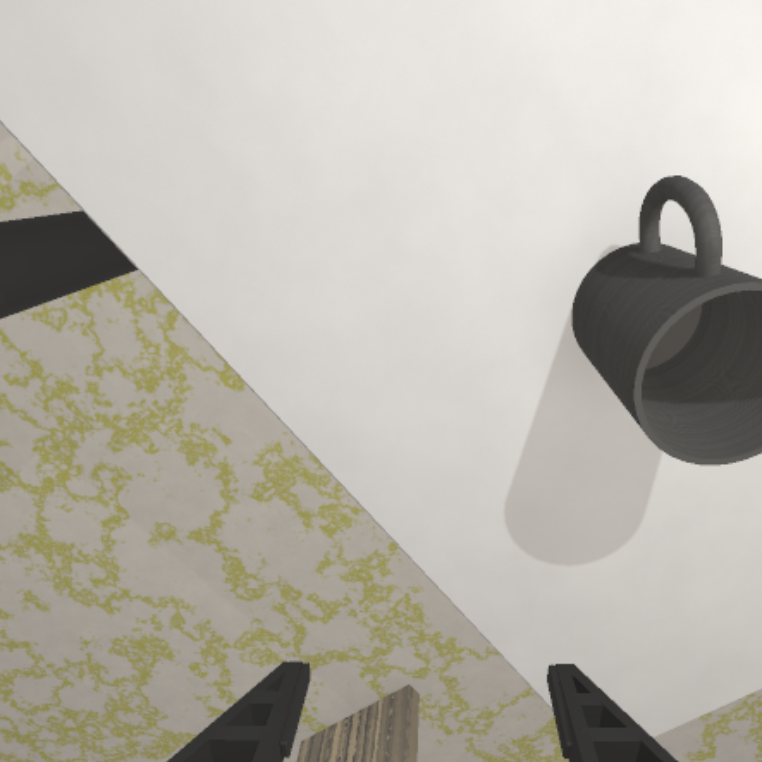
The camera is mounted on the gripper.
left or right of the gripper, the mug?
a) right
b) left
a

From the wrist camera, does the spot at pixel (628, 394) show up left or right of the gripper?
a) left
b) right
b

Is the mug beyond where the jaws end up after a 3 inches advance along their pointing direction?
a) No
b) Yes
b

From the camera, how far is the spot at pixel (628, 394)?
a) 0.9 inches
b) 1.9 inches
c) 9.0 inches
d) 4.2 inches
c

